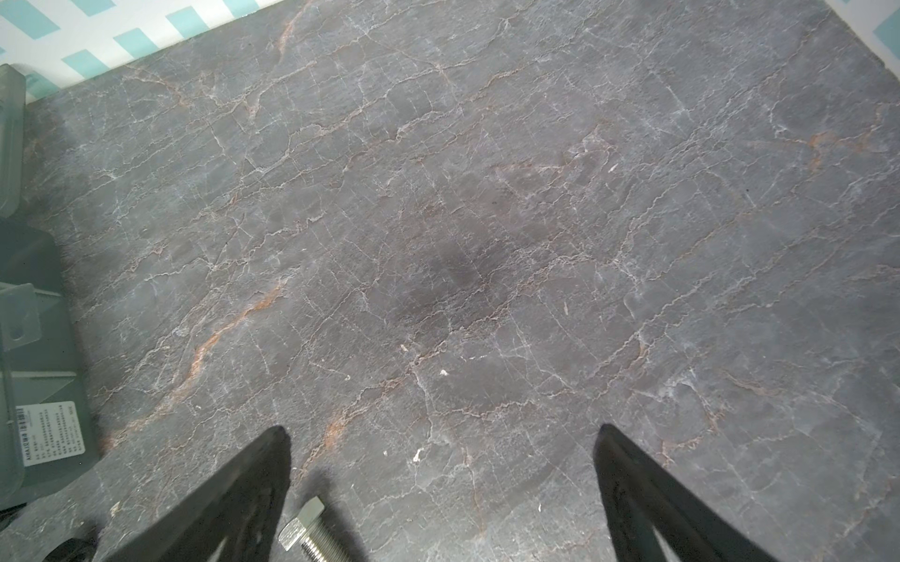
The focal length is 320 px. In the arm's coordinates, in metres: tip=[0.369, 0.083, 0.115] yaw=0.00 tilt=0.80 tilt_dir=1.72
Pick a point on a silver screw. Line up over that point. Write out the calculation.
Silver screw: at (312, 533)
Spot straight below the gripper: (465, 413)
Offset right in the image ≈ -0.084 m
Offset up in the image ≈ -0.055 m
Image right, in the arm's axes = (cos(yaw), sin(yaw)) = (cos(0.00), sin(0.00)) = (1.000, 0.000)
Image up, in the arm's axes = (-sin(yaw), cos(yaw)) = (0.000, 1.000)
Move = offset right · image right + offset up · image up = -0.084 · (1.000, 0.000) + (-0.055) · (0.000, 1.000) = (-0.084, -0.055) m
New position = tip + move = (0.369, 0.083) + (-0.084, -0.055) = (0.285, 0.028) m
Length of the move = √((-0.084)² + (-0.055)²) = 0.100 m
Lined up to begin with (within 0.02 m)? 0.100 ≥ 0.02, so no
